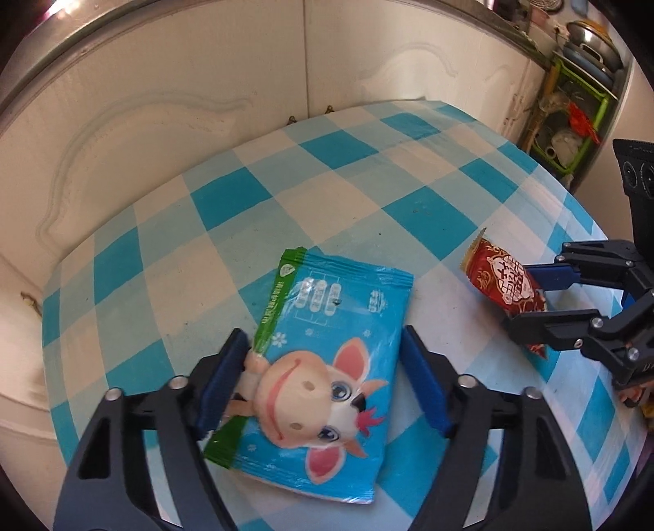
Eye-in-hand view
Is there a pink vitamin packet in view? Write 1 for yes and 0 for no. 0
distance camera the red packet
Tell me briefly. Roughly 106 mm from the viewpoint.
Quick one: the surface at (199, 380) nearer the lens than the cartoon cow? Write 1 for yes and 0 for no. 1
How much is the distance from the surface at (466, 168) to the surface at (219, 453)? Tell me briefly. Estimated: 293 mm.
